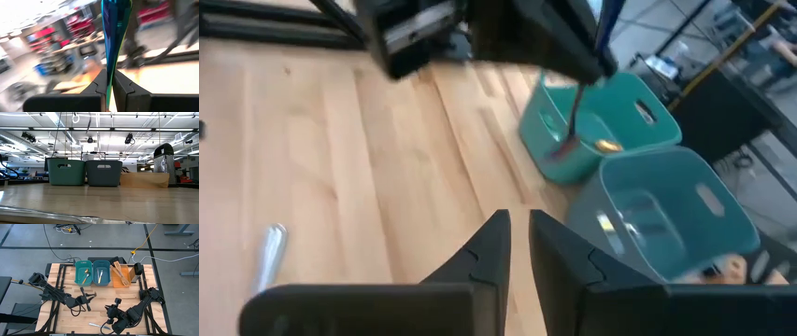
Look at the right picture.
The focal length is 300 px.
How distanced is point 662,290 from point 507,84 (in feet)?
2.051

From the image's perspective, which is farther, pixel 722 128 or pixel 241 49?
pixel 722 128

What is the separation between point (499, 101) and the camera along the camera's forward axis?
593 mm

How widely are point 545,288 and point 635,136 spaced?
620 mm

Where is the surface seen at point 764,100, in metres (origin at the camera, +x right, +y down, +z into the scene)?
(1.817, -0.469, 2.027)

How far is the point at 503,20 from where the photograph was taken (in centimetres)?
17.2

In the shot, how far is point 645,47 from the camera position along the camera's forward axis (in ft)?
10.813

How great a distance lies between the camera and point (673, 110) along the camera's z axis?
2.411 metres

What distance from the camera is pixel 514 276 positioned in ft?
1.334

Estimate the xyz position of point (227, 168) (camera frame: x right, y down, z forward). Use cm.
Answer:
(-30.9, -0.2, 34.6)

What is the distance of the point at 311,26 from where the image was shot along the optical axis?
1.633ft

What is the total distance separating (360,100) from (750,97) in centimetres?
249.0

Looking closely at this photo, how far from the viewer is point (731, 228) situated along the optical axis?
1.617 feet

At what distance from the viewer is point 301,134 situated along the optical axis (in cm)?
40.2

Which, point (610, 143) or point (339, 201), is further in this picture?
point (610, 143)

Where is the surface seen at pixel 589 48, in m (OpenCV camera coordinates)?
(0.050, -0.064, 0.160)

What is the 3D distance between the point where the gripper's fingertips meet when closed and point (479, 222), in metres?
0.328

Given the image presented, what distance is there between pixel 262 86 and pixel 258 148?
0.106 meters

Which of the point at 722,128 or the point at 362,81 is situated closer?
the point at 362,81

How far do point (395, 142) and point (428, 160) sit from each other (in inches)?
2.16

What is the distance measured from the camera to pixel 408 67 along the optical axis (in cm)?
17.3

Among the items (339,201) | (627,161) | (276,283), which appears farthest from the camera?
(627,161)

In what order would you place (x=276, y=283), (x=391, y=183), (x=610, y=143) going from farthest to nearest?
1. (x=610, y=143)
2. (x=391, y=183)
3. (x=276, y=283)

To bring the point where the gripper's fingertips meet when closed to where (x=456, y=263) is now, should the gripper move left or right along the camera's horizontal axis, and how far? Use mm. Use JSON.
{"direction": "left", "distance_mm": 19}

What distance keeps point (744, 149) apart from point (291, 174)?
3282mm

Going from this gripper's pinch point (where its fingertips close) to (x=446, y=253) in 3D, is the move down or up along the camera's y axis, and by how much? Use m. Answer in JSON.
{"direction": "down", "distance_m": 0.089}

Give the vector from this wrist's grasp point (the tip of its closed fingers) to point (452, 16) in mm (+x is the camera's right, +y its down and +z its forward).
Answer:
(-34, -103, 56)
